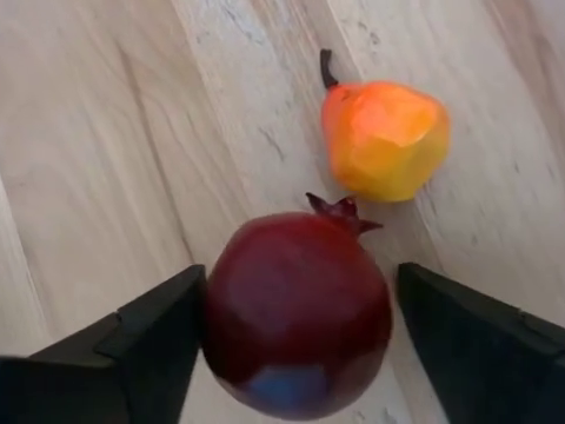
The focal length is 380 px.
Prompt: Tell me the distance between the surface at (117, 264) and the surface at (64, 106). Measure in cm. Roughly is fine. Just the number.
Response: 6

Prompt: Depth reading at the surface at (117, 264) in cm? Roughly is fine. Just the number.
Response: 13

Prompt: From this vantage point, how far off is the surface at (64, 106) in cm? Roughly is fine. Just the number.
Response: 14

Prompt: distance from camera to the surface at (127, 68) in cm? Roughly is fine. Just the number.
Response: 13

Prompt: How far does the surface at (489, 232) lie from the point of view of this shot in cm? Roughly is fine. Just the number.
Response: 11

